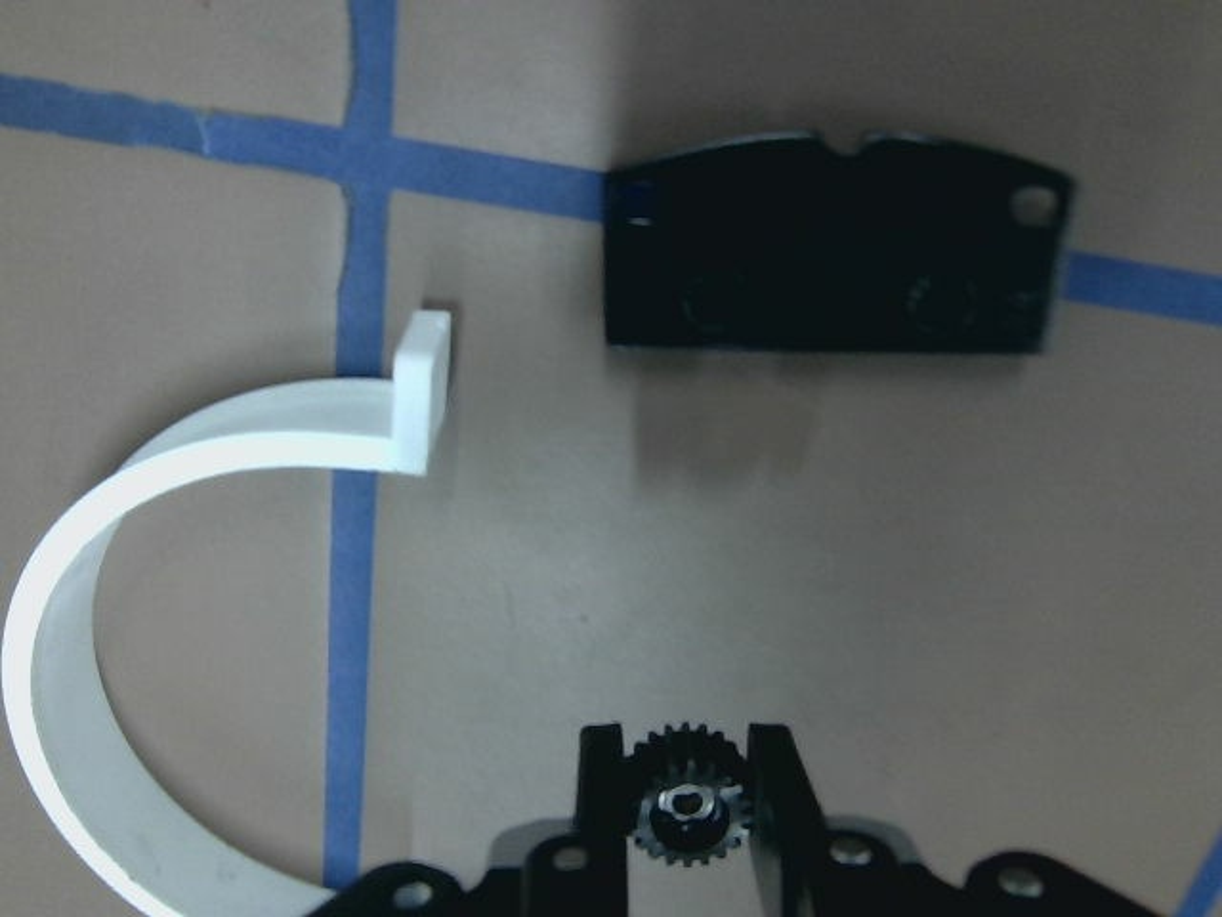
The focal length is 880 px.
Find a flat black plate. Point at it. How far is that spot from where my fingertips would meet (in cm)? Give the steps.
Where the fingertips would meet: pixel (684, 779), depth ~ 16.0 cm
Flat black plate: pixel (829, 247), depth ~ 16.5 cm
Forward = object depth - fingertip depth = 16.5 - 16.0 = 0.5 cm
Right of the fingertips ~ 2.8 cm
Down from the fingertips ~ -9.8 cm
Straight-line distance = sqrt(forward**2 + right**2 + down**2) = sqrt(0.5**2 + 2.8**2 + (-9.8)**2) = 10.2 cm
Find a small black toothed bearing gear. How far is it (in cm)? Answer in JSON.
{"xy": [688, 824], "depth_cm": 15.3}
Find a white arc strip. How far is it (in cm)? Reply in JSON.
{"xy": [161, 476], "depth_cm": 16.8}
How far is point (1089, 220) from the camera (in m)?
0.168
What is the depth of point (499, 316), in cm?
17.7
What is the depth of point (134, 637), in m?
0.209
